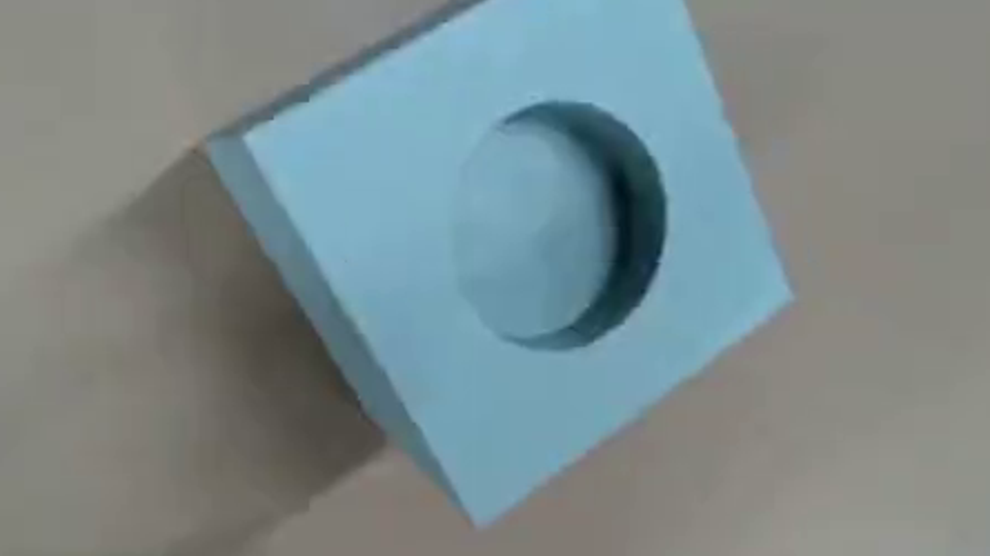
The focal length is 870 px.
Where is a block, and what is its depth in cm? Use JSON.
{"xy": [510, 216], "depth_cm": 18.3}
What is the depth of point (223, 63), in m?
0.217
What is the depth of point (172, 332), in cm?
22.7
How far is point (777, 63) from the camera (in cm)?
27.7
